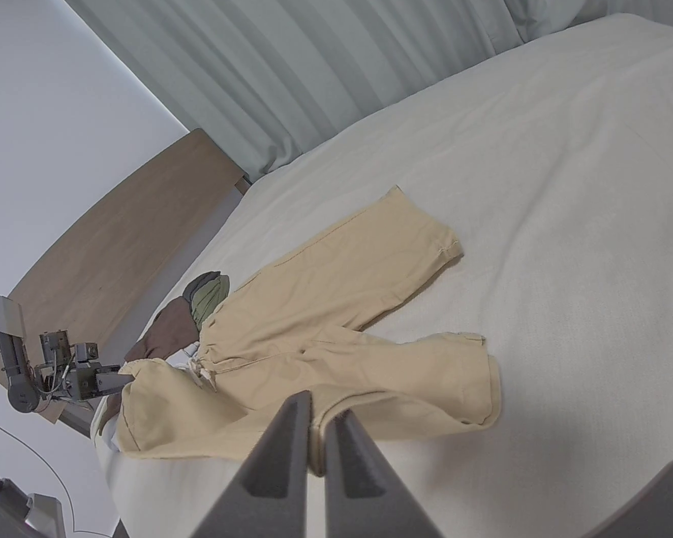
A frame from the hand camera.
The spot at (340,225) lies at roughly 484 millimeters from the camera.
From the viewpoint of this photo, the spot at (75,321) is 669 millimeters away.
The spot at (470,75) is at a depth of 706 millimeters.
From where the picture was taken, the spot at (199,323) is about 541 millimeters away.
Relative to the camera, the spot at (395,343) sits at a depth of 258 millimeters.
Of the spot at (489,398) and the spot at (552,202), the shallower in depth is the spot at (489,398).
